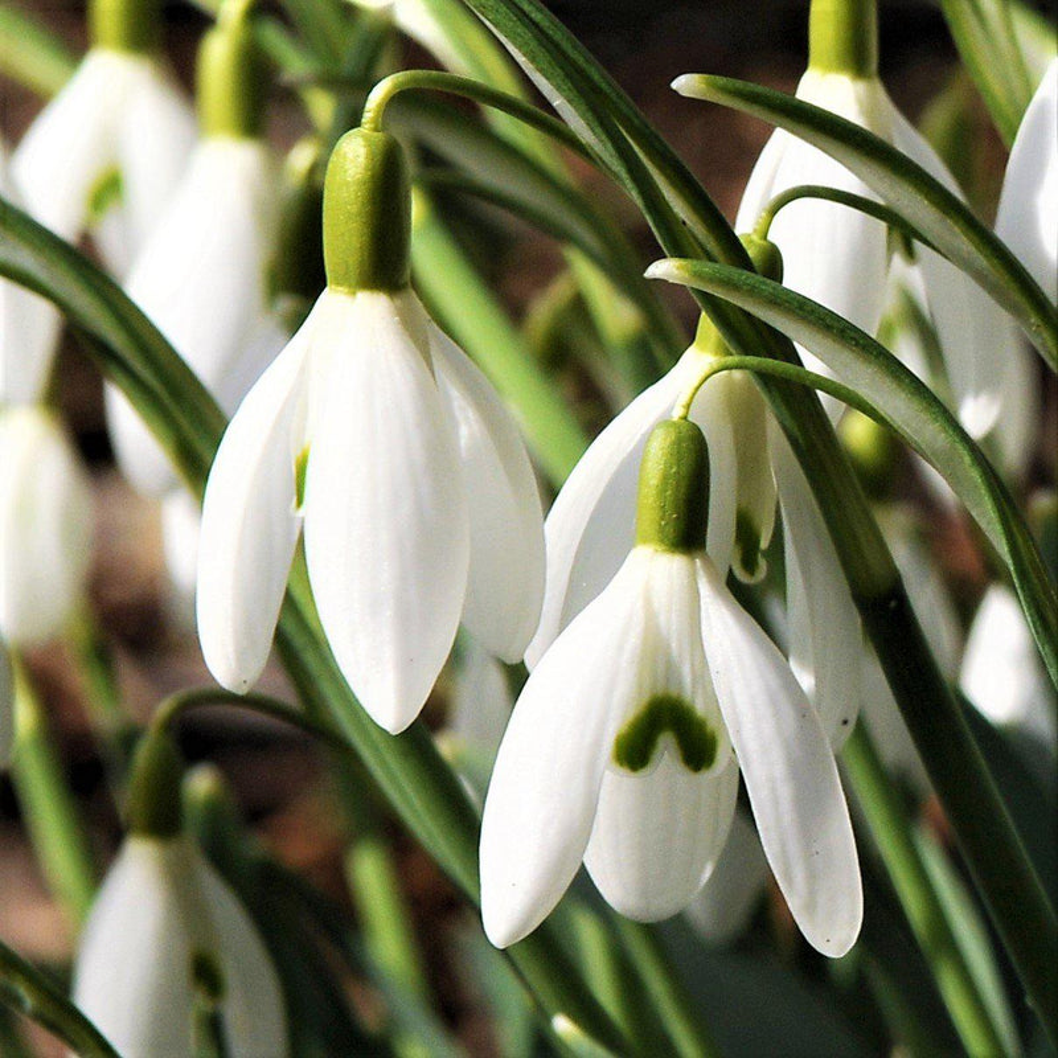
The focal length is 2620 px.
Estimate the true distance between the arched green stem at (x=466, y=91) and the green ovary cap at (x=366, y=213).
0.8 cm.
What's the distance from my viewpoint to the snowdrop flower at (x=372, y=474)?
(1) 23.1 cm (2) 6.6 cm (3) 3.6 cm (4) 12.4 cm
(4)
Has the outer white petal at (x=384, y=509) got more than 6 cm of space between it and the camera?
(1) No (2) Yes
(2)
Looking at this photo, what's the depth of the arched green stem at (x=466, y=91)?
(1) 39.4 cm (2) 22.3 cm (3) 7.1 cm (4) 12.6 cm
(4)
